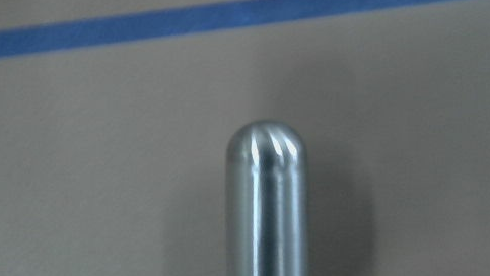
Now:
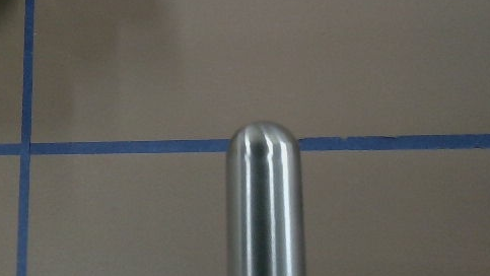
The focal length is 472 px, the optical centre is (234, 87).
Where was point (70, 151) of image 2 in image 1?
[35, 47]
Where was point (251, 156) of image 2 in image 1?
moved
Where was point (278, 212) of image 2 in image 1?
moved
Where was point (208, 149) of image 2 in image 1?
[368, 6]
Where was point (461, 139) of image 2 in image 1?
out of view
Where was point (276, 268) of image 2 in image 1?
moved
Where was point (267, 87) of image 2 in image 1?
out of view
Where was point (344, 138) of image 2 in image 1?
out of view
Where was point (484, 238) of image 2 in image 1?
out of view
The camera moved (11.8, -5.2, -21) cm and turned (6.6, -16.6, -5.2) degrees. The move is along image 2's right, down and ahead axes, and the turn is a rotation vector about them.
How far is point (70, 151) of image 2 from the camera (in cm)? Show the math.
In image 1: (35, 47)
Lens distortion: small
Corrected for the turn = (35, 47) rotated by (-6.6, 16.6, 5.2) degrees = (184, 92)
Disparity in x = 184 - 70 = 114 px
Pixels from centre = 184 - 234 = -50 px
Depth = (focal length * move right - pixels from centre * move ahead) / disparity = (472 * 11.8 - (-50) * (-21)) / 114 = (5569.6 - 1050) / 114 = 4519.6 / 114 = 39.6 cm
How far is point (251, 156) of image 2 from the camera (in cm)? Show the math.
In image 1: it moved, so can't triangulate
Estimated depth: about 12.4 cm
